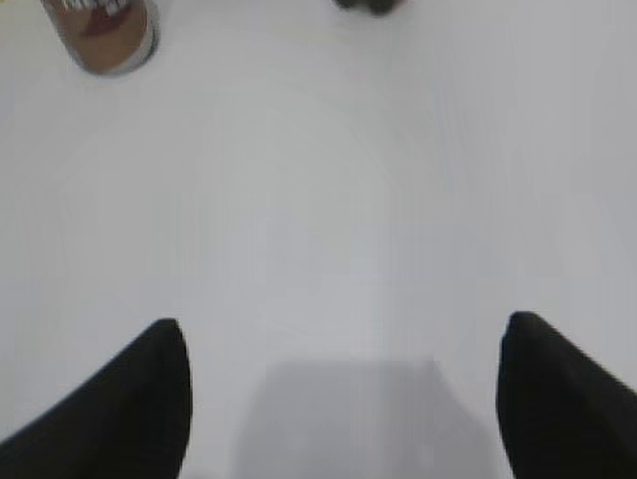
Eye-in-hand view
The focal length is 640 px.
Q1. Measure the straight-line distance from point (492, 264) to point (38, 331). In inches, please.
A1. 8.8

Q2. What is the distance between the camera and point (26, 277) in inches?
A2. 13.3

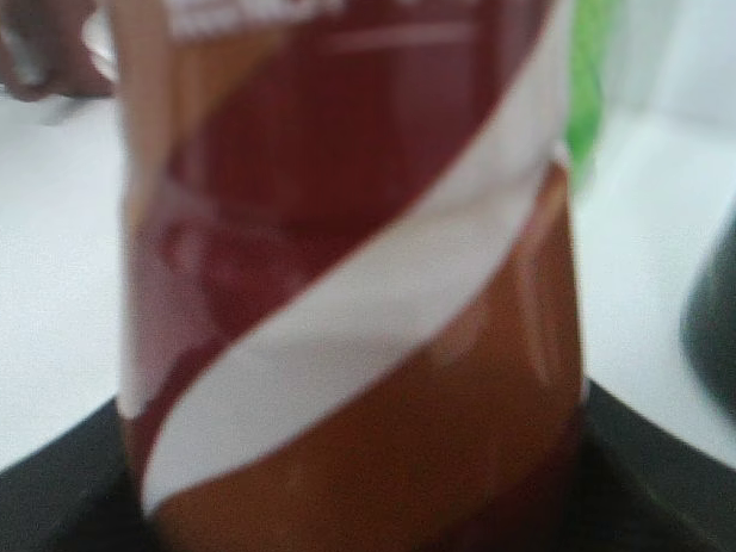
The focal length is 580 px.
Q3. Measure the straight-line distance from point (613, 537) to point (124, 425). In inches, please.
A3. 2.6

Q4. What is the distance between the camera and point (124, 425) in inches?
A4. 3.4

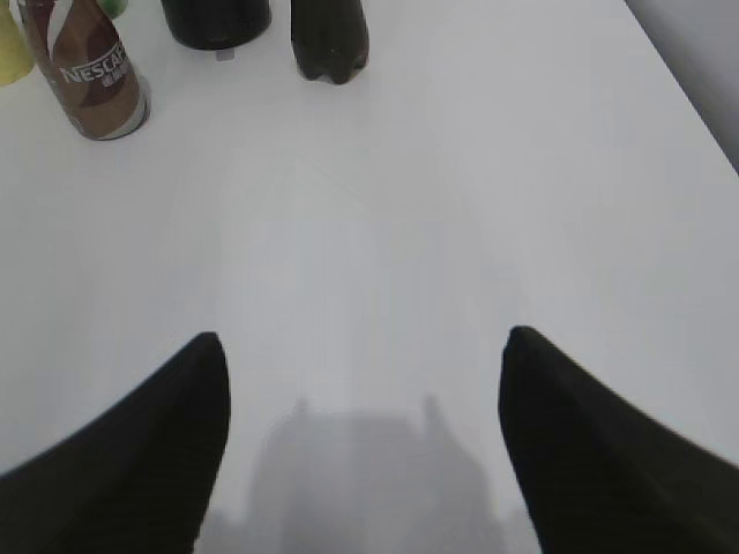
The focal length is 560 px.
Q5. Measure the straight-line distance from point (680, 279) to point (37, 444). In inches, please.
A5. 13.8

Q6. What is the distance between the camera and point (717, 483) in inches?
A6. 2.6

